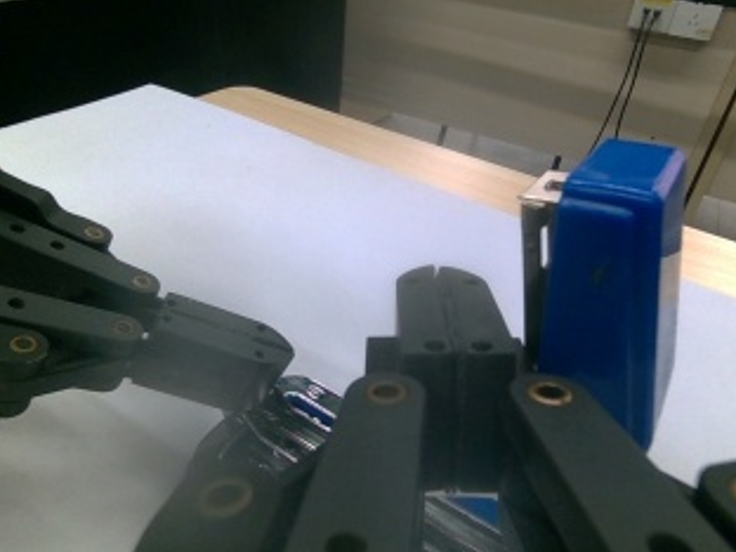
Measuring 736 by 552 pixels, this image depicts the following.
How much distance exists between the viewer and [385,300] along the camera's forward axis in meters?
0.245

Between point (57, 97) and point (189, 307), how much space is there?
28.81 inches

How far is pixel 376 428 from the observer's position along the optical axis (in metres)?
0.062

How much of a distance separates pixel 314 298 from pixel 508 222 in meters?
0.128

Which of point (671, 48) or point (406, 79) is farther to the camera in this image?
point (406, 79)

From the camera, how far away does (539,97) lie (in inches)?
51.13

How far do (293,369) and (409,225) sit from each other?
0.122 meters

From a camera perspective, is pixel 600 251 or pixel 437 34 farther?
pixel 437 34

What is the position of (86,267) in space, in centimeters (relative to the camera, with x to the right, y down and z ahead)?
(-7.7, -0.2, 14.3)

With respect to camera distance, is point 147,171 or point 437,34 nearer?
point 147,171

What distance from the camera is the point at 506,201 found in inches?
14.32

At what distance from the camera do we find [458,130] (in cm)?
146.4

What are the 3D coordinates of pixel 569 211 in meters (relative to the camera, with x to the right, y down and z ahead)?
(0.027, -0.009, 0.068)

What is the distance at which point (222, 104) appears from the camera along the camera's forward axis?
49.6 cm

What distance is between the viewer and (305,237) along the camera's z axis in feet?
0.937

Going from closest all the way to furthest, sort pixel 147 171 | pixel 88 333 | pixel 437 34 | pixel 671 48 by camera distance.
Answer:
pixel 88 333 < pixel 147 171 < pixel 671 48 < pixel 437 34

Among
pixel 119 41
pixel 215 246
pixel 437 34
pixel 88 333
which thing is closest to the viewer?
pixel 88 333

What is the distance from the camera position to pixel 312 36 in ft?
3.605

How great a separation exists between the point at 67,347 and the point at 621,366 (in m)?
0.120

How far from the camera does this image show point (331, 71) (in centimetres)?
120.8

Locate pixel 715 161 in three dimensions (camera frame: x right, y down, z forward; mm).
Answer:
(830, -273, 1176)

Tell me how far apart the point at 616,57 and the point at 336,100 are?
67.1 cm

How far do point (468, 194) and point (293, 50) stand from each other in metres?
0.832
